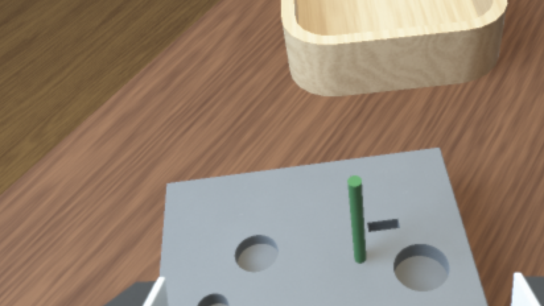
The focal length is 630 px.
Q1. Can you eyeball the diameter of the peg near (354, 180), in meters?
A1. 0.005 metres

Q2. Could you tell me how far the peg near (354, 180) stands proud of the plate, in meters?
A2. 0.050 metres

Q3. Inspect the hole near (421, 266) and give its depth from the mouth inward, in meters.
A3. 0.009 metres

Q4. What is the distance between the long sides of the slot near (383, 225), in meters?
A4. 0.005 metres

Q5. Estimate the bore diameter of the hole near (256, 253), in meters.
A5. 0.019 metres

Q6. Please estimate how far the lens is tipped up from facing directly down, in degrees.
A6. 43 deg

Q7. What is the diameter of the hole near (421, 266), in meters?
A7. 0.022 metres

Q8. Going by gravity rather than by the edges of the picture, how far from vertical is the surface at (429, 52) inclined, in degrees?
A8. 0 deg

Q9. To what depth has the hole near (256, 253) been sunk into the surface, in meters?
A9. 0.007 metres

